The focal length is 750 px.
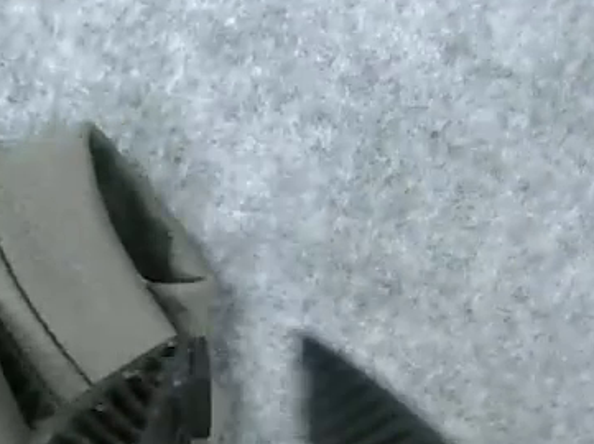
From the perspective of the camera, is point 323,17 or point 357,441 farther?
point 323,17

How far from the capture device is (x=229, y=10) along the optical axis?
0.153 m

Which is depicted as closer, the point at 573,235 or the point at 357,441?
the point at 357,441

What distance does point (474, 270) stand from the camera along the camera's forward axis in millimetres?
172

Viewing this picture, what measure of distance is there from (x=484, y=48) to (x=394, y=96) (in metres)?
0.023

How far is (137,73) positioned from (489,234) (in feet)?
0.280

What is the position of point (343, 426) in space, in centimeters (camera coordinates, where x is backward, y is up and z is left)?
(-10.9, -3.0, -0.7)

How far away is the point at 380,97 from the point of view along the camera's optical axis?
16.2 centimetres

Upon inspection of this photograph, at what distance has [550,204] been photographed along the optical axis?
0.175 m

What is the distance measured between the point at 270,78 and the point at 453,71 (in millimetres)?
40

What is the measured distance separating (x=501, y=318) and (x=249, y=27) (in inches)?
3.42

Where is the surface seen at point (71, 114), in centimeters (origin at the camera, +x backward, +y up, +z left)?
(-14.7, 2.1, 4.5)

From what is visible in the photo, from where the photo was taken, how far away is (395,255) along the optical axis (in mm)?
167

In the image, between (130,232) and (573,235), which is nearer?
(130,232)

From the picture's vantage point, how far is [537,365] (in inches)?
7.05

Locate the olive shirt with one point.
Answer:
(38, 272)

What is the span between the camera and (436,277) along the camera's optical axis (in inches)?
6.69

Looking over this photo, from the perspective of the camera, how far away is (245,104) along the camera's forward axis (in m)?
0.156
